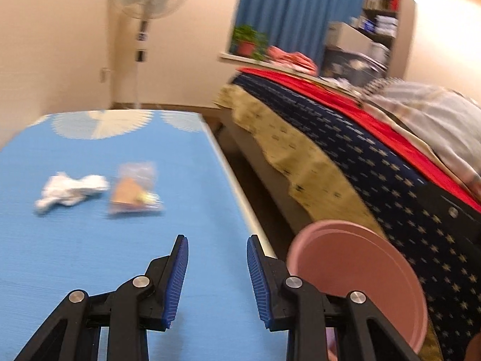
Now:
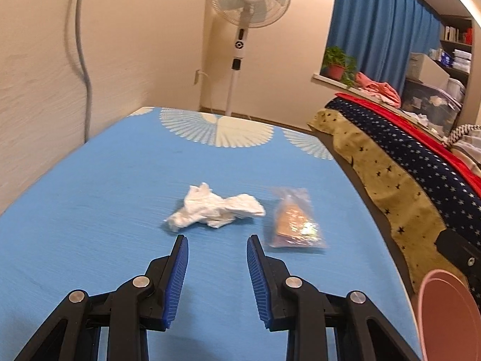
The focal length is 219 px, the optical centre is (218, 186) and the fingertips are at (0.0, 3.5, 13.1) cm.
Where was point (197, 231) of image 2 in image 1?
[58, 210]
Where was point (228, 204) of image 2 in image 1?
[77, 184]
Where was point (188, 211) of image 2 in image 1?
[46, 195]
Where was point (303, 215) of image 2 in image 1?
[139, 184]
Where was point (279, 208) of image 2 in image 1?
[121, 181]
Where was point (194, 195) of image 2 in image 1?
[52, 182]
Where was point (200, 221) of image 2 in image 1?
[57, 202]
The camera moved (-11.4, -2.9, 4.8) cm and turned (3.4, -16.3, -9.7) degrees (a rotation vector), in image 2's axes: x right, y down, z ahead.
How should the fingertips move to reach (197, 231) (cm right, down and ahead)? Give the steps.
Match in image 1: (58, 210)
Lens distortion: too large to triangulate
Depth ≈ 21.6 cm
Right of the camera = (x - centre x) × depth / focal length = (197 - 218) × 21.6 / 219 = -2.1 cm
Down from the camera = (y - centre y) × depth / focal length = (231 - 186) × 21.6 / 219 = 4.4 cm
From the fingertips = (right, down, depth) - fingertips = (-2.1, 4.4, 21.6) - (0.0, 3.5, 13.1) = (-2.1, 0.9, 8.5) cm
Between the fingers? no
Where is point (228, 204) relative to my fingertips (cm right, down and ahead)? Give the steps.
Match in image 1: (77, 184)
Lens distortion: too large to triangulate
Depth ≈ 22.6 cm
Right of the camera = (x - centre x) × depth / focal length = (228 - 218) × 22.6 / 219 = 1.0 cm
Down from the camera = (y - centre y) × depth / focal length = (204 - 186) × 22.6 / 219 = 1.9 cm
From the fingertips = (right, down, depth) - fingertips = (1.0, 1.9, 22.6) - (0.0, 3.5, 13.1) = (1.0, -1.6, 9.5) cm
Between the fingers? no
